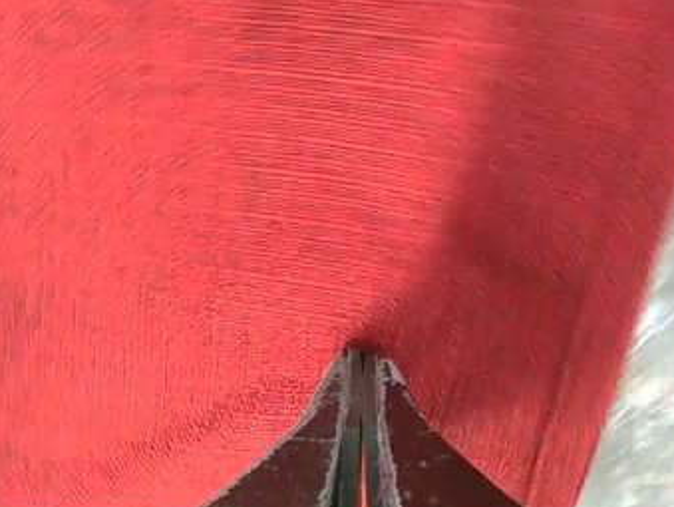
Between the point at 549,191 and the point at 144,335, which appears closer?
the point at 549,191

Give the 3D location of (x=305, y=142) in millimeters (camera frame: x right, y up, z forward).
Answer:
(-6, 20, 143)

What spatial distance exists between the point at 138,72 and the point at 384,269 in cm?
5.8

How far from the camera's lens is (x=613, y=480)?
156 mm

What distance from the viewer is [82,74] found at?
0.14 metres

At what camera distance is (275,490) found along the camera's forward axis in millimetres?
85

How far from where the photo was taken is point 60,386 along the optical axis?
0.17m

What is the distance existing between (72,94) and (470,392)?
0.09 meters

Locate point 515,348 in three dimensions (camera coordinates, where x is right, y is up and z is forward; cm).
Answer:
(3.5, -1.8, 14.8)

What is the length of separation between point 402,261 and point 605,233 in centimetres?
3.7

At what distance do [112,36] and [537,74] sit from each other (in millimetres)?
76

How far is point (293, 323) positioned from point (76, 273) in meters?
0.04

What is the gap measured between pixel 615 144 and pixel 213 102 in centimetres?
7.2

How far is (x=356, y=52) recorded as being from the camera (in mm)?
137

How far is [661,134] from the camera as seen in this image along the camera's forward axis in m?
0.13

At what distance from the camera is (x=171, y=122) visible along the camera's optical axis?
14.5 cm

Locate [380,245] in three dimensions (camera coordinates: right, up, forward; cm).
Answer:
(0.8, 0.1, 14.6)

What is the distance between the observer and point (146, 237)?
15.3 cm

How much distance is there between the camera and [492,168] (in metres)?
0.14

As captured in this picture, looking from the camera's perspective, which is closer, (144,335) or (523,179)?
(523,179)
